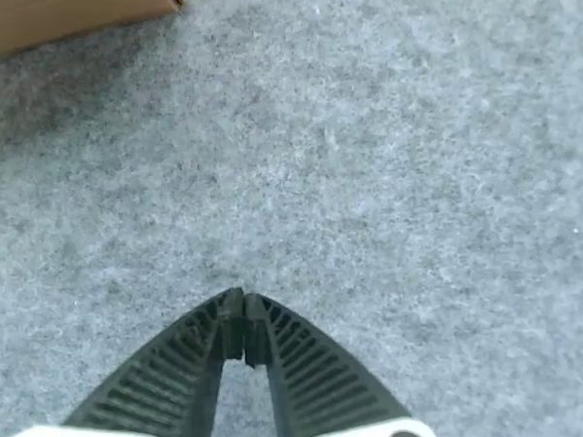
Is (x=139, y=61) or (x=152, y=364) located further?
(x=139, y=61)

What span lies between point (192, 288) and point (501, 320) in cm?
9.1

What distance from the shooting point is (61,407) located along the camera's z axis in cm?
14.2

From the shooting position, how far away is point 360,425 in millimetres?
80

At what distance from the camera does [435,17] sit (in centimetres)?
13.9

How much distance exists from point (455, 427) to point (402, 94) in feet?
0.320

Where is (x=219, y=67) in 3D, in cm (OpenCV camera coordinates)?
(-2.4, -5.1, 14.9)

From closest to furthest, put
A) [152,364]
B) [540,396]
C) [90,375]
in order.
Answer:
[152,364]
[540,396]
[90,375]

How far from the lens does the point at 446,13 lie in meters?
0.139

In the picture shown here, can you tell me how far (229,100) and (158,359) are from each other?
0.087 meters

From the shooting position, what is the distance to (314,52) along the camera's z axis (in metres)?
0.144

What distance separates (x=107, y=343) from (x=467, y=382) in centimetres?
10.9

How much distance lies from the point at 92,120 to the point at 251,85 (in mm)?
57

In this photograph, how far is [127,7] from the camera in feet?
0.487

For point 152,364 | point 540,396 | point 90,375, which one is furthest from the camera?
point 90,375

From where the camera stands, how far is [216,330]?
0.350ft

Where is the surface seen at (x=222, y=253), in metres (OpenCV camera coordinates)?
(-0.022, 0.011, 0.140)

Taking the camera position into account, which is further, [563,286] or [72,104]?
[72,104]

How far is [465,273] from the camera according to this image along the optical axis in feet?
0.421

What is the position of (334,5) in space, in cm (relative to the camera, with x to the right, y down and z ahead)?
(1.4, -6.9, 14.5)

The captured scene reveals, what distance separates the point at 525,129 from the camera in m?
0.131
